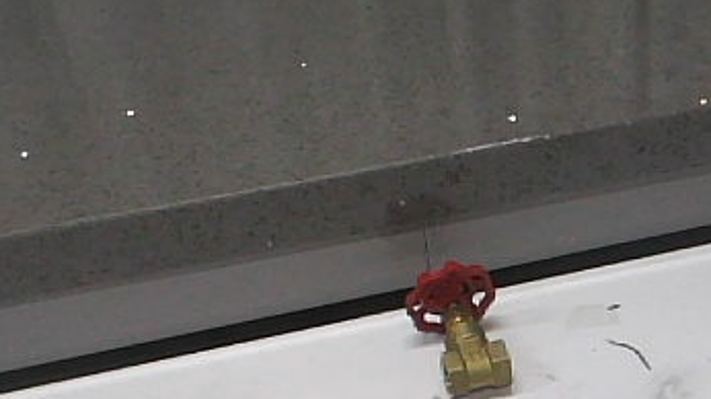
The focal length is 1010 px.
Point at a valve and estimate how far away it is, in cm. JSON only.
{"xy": [453, 297], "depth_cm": 55.6}
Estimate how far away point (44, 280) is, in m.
0.557
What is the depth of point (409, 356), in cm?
56.7
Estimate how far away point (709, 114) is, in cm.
58.3
